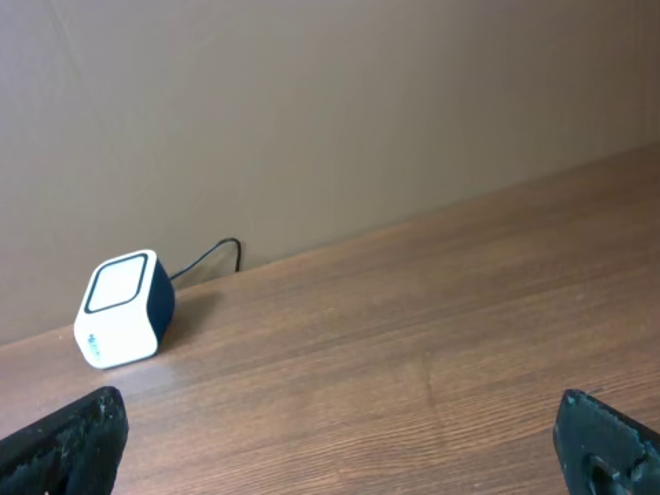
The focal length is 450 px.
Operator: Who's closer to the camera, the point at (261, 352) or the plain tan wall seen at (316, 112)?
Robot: The point at (261, 352)
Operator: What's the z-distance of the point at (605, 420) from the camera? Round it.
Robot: About 8 cm
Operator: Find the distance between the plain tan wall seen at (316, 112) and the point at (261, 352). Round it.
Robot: About 31 cm
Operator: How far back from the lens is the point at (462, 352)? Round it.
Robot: About 37 cm
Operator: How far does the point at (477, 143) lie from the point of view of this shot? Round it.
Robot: About 60 cm
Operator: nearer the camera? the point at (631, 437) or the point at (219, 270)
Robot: The point at (631, 437)
